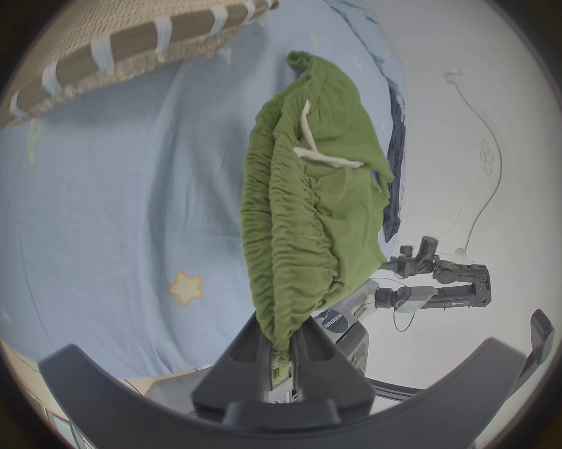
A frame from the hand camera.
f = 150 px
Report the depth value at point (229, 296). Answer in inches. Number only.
6.3

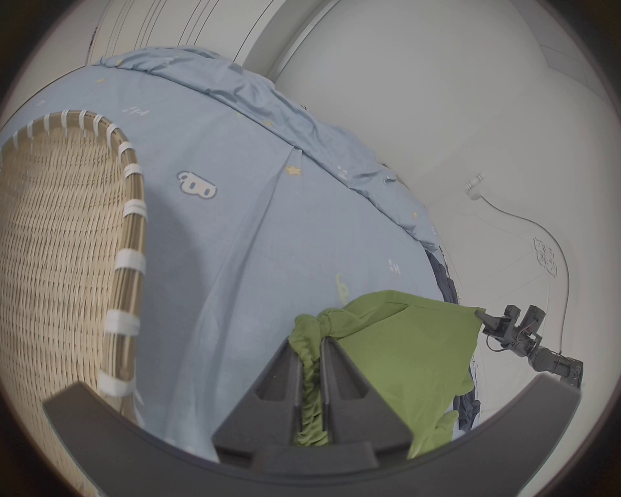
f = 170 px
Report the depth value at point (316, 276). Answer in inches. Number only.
8.1

